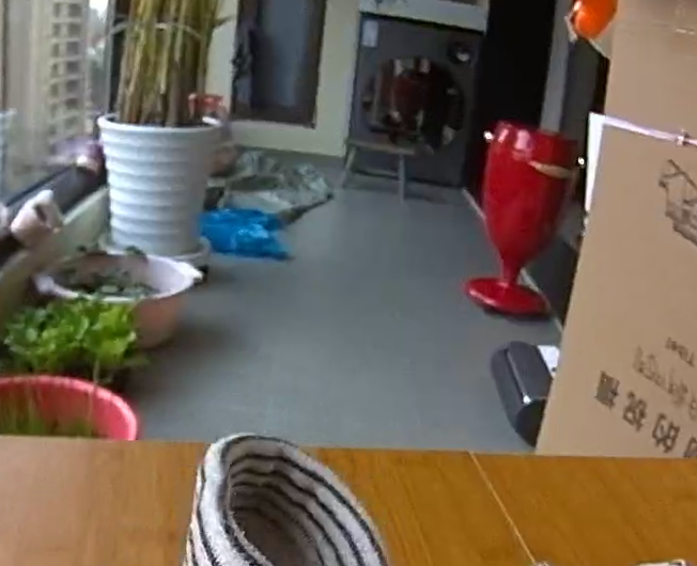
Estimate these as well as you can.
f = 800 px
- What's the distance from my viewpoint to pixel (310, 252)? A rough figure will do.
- 8 ft
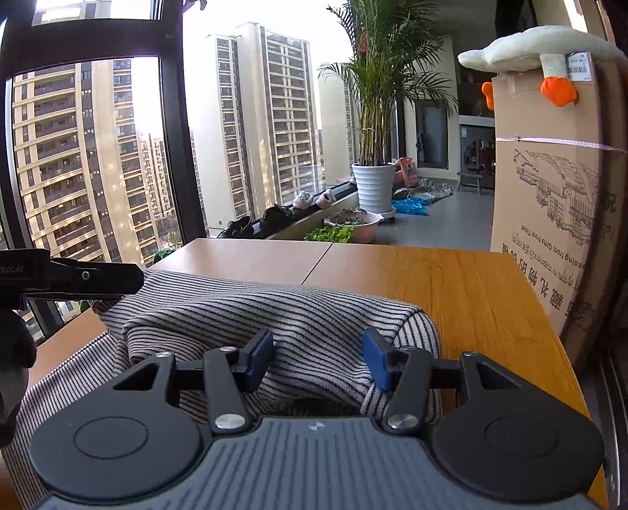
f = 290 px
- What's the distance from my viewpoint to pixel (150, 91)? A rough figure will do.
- 3 ft
